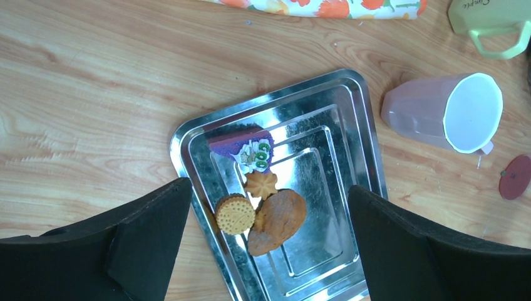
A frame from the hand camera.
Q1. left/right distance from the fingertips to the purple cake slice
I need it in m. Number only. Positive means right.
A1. -0.027

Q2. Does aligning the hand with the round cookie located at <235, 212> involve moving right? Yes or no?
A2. no

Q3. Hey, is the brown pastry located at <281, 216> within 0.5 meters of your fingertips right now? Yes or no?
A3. yes

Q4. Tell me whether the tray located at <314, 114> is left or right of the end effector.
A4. right

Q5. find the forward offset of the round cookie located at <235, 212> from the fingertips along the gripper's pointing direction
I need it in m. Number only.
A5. 0.074

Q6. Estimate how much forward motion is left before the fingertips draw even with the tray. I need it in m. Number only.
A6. 0.180

